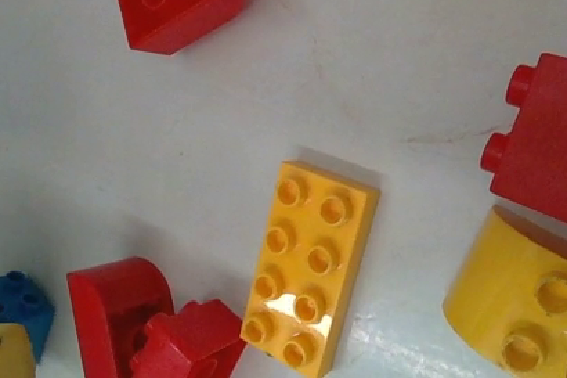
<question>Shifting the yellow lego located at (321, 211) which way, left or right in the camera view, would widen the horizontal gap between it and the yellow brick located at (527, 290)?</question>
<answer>left</answer>
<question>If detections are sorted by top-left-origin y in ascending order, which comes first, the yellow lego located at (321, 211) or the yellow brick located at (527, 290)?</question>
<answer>the yellow lego</answer>
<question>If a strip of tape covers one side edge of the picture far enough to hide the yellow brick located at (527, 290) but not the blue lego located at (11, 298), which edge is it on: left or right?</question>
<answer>right</answer>
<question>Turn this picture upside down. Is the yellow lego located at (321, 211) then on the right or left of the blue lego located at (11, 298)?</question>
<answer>left</answer>
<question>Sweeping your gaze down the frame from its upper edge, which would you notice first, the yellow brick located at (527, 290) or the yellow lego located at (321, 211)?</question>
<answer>the yellow lego</answer>
